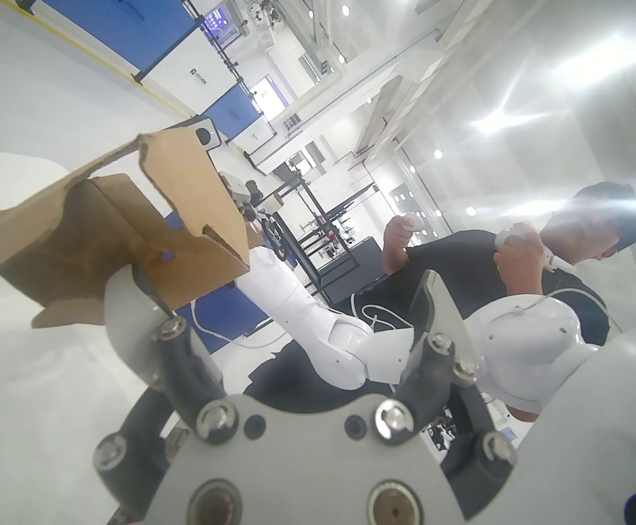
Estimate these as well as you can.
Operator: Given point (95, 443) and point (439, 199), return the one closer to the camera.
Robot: point (95, 443)
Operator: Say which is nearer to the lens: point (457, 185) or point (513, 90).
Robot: point (513, 90)
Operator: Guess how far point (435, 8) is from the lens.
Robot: approx. 15.5 feet
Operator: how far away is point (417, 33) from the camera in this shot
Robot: approx. 16.7 feet
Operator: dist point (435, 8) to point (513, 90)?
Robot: approx. 8.2 feet
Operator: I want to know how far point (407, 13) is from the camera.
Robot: approx. 15.9 feet
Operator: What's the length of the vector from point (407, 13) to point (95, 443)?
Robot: approx. 25.5 feet
